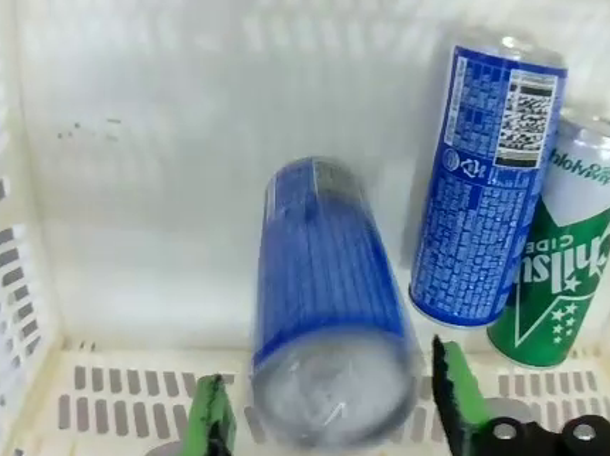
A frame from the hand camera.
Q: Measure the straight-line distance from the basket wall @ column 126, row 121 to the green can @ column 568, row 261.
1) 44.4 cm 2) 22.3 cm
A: 2) 22.3 cm
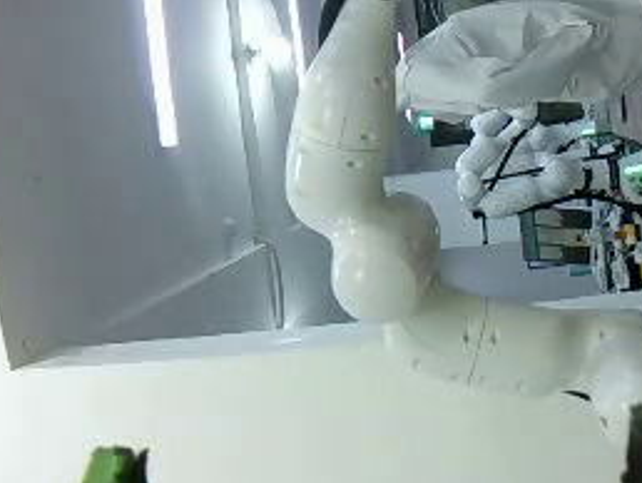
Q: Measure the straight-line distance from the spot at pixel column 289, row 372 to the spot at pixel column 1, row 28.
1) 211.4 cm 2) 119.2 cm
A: 2) 119.2 cm
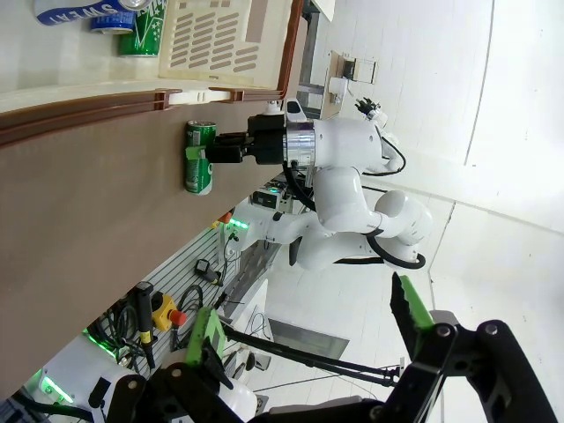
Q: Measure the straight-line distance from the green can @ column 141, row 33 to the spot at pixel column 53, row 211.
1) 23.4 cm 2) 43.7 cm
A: 1) 23.4 cm
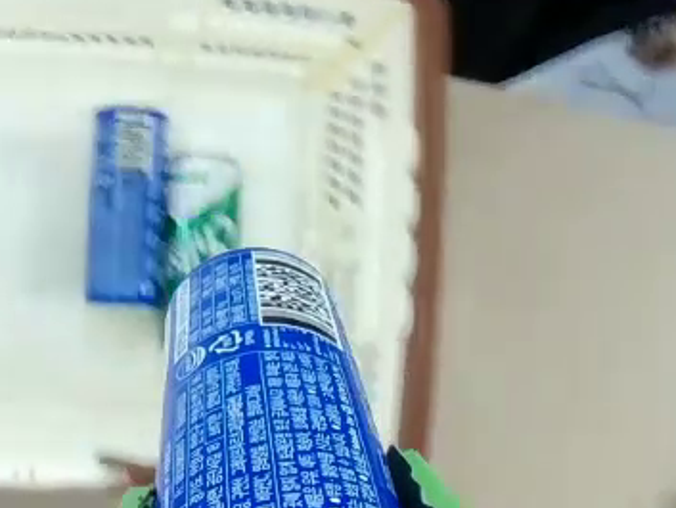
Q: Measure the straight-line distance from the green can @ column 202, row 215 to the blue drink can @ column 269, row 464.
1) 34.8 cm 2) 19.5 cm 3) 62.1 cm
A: 1) 34.8 cm
